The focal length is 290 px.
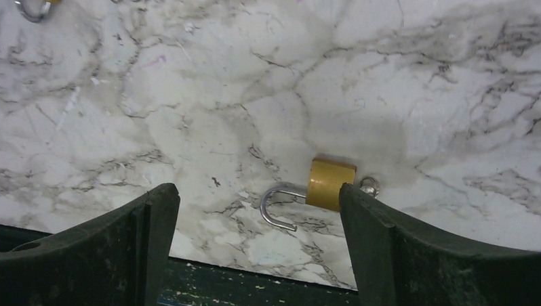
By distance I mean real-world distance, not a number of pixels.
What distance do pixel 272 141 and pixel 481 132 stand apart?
0.448 feet

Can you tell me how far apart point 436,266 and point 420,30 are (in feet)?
0.512

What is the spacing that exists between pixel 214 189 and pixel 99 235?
6.73 inches

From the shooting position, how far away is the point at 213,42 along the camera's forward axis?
207mm

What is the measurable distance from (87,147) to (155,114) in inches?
3.48

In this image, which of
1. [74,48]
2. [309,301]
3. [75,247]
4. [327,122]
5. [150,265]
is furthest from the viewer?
[309,301]

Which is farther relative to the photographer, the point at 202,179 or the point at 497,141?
the point at 202,179

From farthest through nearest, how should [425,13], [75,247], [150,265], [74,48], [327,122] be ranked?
[74,48] → [327,122] → [425,13] → [150,265] → [75,247]

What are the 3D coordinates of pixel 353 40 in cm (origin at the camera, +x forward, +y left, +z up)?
(18.4, -5.2, 7.0)

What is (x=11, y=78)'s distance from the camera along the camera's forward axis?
0.266m

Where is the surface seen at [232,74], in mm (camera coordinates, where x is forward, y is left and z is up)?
(212, 28, 57)

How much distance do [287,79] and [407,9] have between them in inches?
3.24

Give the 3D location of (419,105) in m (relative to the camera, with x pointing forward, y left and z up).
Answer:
(0.188, -0.095, 0.031)

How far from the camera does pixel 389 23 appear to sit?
176 millimetres

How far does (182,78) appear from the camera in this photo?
22.3 centimetres

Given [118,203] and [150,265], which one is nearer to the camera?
[150,265]

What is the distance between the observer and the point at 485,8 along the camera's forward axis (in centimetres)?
16.2

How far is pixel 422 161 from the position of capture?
201mm

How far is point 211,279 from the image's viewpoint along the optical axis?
297mm

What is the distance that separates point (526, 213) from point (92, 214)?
1.235ft

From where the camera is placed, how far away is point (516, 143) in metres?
0.182

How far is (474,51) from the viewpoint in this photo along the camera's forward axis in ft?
0.559

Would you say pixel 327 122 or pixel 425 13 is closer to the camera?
pixel 425 13
